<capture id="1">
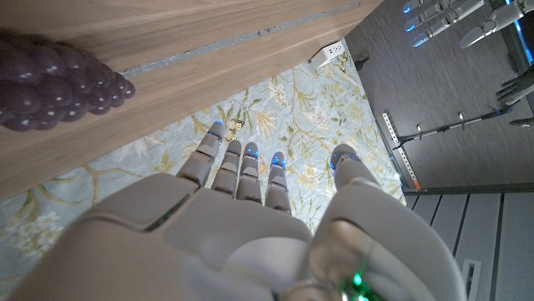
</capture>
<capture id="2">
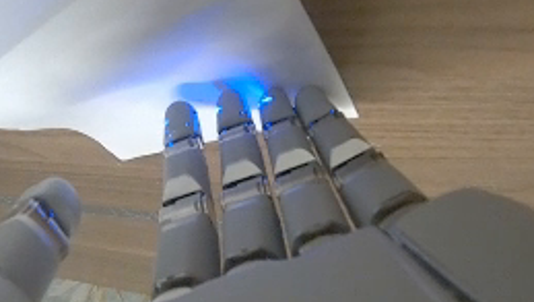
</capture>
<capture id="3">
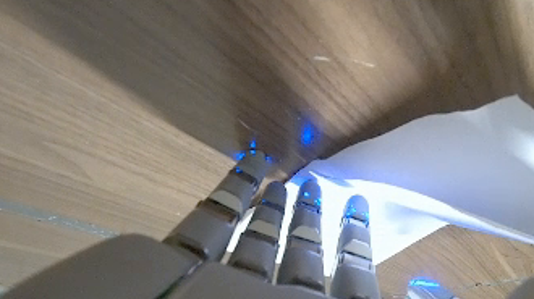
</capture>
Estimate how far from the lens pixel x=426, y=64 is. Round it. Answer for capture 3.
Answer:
Around 5 inches.
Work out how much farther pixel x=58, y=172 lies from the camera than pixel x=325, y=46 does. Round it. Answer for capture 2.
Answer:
Approximately 5 inches.
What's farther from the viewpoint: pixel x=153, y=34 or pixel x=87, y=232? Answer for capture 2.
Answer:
That would be pixel x=87, y=232.
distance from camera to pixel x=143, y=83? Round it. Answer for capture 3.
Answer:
Around 6 inches.
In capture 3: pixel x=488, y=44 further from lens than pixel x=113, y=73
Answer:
no
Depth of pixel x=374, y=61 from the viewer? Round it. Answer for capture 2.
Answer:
Roughly 6 inches.
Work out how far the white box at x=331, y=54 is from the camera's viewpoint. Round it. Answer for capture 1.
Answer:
Roughly 29 inches.
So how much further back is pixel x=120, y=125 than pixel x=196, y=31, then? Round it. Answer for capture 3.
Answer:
Just about 2 inches.
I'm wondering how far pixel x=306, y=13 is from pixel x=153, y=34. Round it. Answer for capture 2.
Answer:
Best guess: 2 inches.
